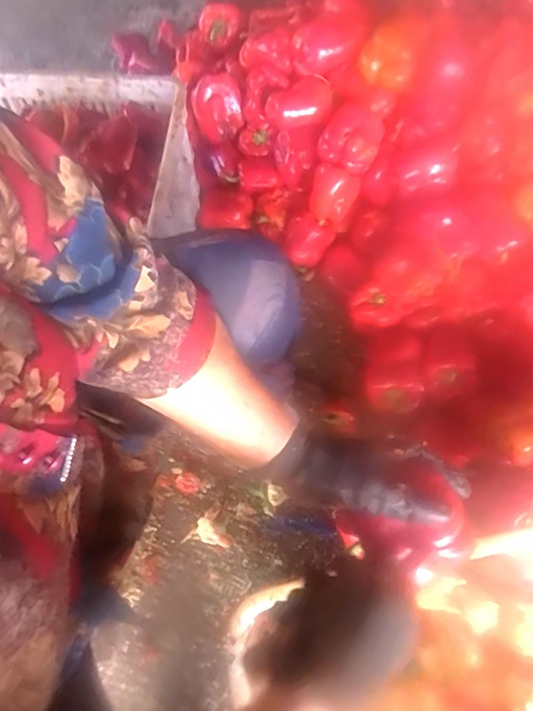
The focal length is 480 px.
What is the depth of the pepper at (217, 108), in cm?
90.5
